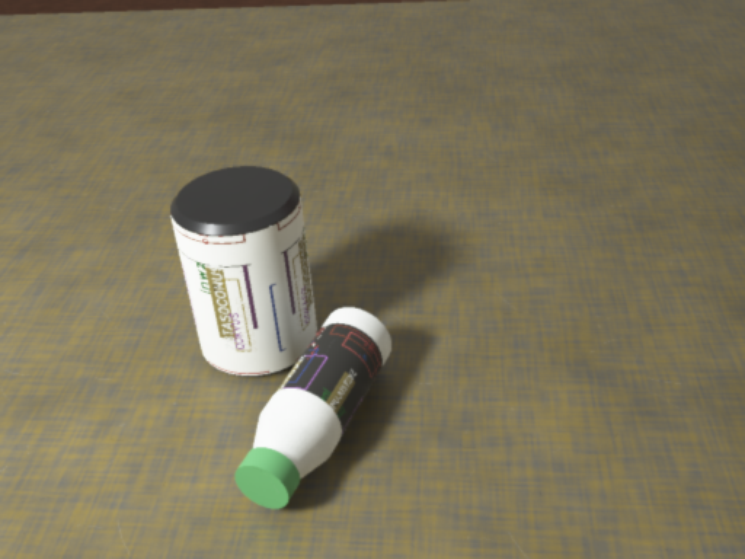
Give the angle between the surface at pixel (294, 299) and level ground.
90 deg
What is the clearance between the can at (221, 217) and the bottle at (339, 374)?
11 millimeters
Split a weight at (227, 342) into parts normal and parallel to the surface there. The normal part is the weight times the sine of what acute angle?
0 deg
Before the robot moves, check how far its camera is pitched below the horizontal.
36 deg
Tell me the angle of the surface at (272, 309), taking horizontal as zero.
90 deg
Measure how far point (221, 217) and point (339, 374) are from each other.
107 millimeters
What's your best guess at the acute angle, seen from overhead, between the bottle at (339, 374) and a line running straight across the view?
68 deg
